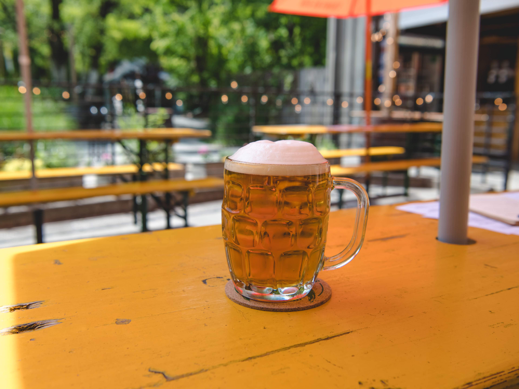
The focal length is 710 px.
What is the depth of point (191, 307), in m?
0.664
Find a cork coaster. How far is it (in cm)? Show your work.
Location: (284, 306)
Edge pixels: (230, 300), (331, 295)
Span in pixels = sqrt((331 - 230)**2 + (300 - 295)**2) = 101 px
True span ~ 9.6 cm
Distance from the camera = focal length * true span / span in pixels = 710 * 9.6 / 101 = 67.5 cm
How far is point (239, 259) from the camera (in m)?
0.678
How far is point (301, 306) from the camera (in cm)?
66.5
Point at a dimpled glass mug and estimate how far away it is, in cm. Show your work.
Location: (282, 224)
Edge pixels: (263, 301), (304, 142)
Span in pixels = sqrt((304 - 263)**2 + (301 - 142)**2) = 164 px
True span ~ 15.4 cm
Distance from the camera = focal length * true span / span in pixels = 710 * 15.4 / 164 = 66.7 cm
